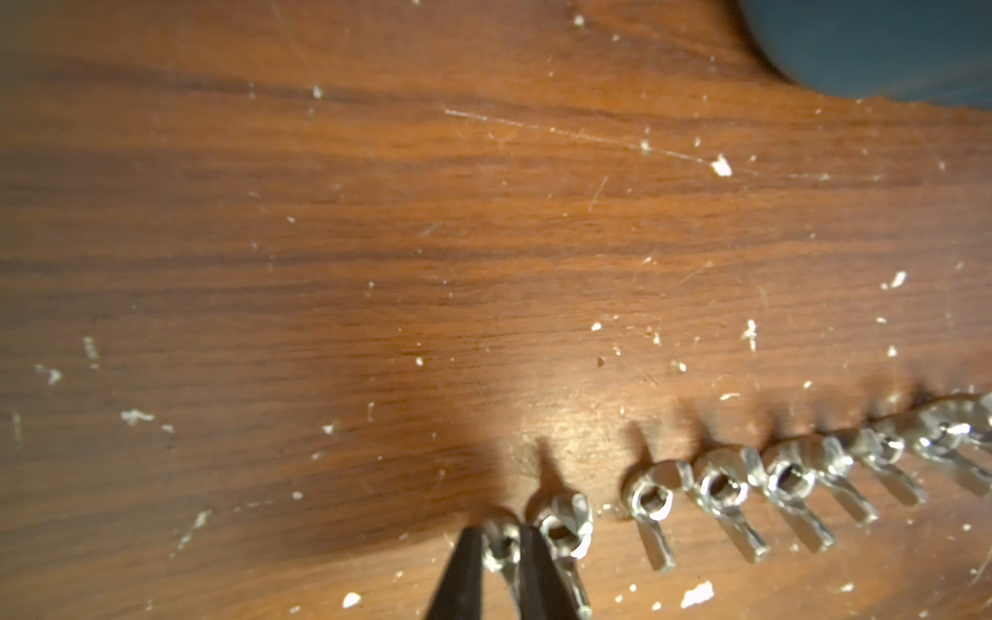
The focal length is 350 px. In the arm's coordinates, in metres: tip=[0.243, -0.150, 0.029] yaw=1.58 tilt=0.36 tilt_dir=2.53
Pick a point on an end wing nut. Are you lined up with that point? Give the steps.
End wing nut: pixel (501, 544)
Spot straight below the gripper: (488, 503)
Error right in the picture ≈ 0.004 m
Error up in the picture ≈ -0.011 m
Picture right, in the arm's axes = (cos(yaw), sin(yaw)) = (cos(1.58), sin(1.58)) = (-0.009, 1.000)
Picture up, in the arm's axes = (-sin(yaw), cos(yaw)) = (-1.000, -0.009)
Move = error right × picture right + error up × picture up = 0.004 × (-0.009, 1.000) + (-0.011) × (-1.000, -0.009) = (0.011, 0.004) m
Target = tip + move = (0.243, -0.150) + (0.011, 0.004) = (0.254, -0.146) m
Length of the move = √(0.011² + 0.004²) = 0.012 m
Lined up (within 0.02 m)? 0.012 < 0.02, so yes
